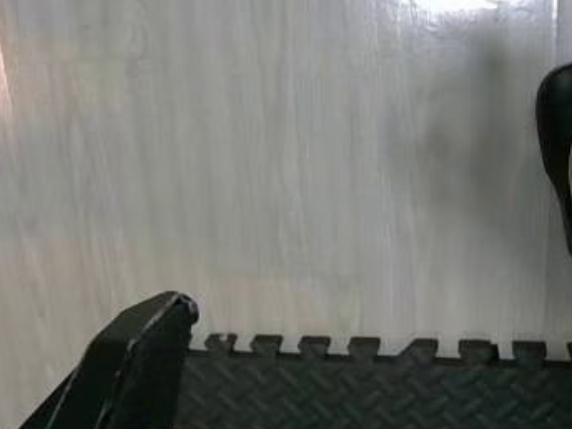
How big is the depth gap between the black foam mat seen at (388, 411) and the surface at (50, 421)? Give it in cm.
59.7
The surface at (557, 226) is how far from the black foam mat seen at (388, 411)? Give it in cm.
24.7
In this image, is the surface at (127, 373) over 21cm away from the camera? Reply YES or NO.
NO
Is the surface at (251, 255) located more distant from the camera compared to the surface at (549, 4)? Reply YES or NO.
YES
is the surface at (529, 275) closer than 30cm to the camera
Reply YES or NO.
NO
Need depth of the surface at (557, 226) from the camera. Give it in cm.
60.4
